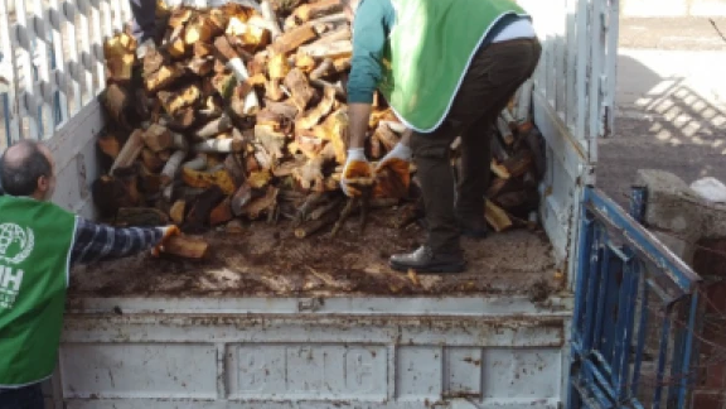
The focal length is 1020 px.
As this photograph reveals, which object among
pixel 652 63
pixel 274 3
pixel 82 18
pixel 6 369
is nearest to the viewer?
pixel 6 369

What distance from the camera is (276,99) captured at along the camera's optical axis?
5.31 meters

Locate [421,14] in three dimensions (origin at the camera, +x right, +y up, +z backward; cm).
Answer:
(23, 75, -406)

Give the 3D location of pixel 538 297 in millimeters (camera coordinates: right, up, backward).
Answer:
(643, -342, -3853)

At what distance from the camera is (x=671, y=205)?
349cm

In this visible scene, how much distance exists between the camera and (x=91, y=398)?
392 centimetres

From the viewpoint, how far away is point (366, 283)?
403cm

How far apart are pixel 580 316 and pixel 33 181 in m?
2.00

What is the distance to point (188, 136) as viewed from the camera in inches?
208

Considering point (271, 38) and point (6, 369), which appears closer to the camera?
point (6, 369)

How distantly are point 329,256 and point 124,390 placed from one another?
3.40 ft

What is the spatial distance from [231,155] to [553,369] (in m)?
2.02

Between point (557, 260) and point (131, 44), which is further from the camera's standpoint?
point (131, 44)

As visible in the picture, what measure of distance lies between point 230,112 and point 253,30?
0.67m

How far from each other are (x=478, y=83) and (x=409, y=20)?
0.37 meters

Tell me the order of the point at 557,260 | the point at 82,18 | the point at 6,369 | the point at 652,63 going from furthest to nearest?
the point at 652,63 > the point at 82,18 > the point at 557,260 > the point at 6,369

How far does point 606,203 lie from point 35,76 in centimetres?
244

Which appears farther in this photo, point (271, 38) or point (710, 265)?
point (271, 38)

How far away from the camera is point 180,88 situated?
547 cm

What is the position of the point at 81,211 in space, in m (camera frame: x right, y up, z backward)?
(-1.35, -0.03, -4.76)

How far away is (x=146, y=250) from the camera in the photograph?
4197 millimetres

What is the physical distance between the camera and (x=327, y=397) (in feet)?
12.7

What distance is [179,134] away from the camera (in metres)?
5.23
